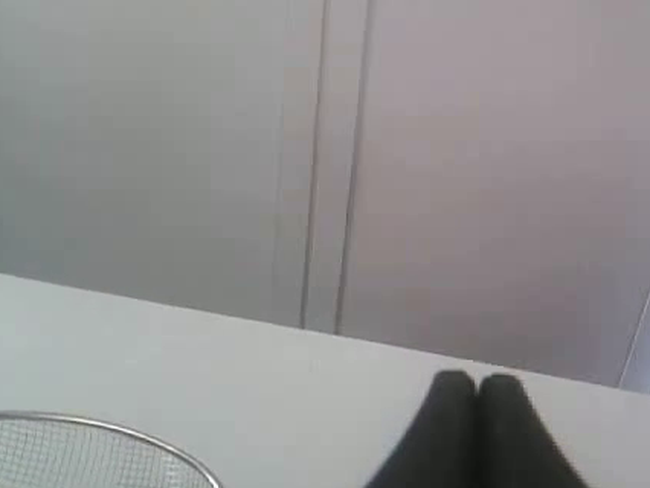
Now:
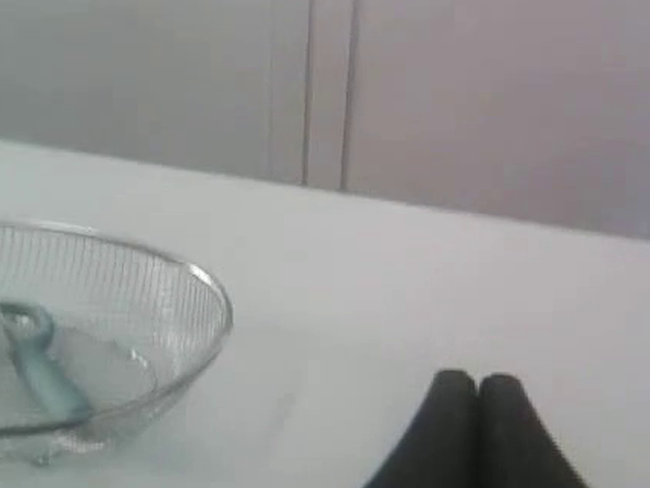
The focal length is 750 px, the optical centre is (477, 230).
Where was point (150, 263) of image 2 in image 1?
[163, 461]
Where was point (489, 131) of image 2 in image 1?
[473, 248]
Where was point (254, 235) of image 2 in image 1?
[254, 393]
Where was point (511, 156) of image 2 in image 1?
[495, 269]
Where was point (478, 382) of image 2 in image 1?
on the gripper
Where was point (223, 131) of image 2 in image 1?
[224, 246]
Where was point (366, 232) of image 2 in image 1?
[357, 384]
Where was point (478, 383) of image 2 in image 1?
on the gripper
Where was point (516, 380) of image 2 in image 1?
on the gripper
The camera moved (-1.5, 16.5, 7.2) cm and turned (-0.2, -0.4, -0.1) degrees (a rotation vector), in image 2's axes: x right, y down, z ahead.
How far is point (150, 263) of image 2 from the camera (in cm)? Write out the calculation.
Match in image 1: (163, 461)
Lens distortion: small
With the camera's turn undone = (163, 461) rotated by (0.2, 0.4, 0.1) degrees = (169, 457)
Disparity in y = 457 − 263 = 194 px
Pixels from centre = 457 − 230 = 227 px
Depth = (focal length × move down − pixels from centre × move ahead) ÷ disparity = (750 × 16.5 − 227 × 7.2) ÷ 194 = (12375 − 1634.4) ÷ 194 = 10740.6 ÷ 194 = 55.4 cm
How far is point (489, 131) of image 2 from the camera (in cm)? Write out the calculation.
Match in image 1: (473, 248)
Lens distortion: small
With the camera's turn undone = (473, 248) rotated by (0.2, 0.4, 0.1) degrees = (478, 245)
Disparity in y = 245 − 131 = 114 px
Pixels from centre = 245 − 230 = 15 px
Depth = (focal length × move down − pixels from centre × move ahead) ÷ disparity = (750 × 16.5 − 15 × 7.2) ÷ 114 = (12375 − 108) ÷ 114 = 12267 ÷ 114 = 107.6 cm
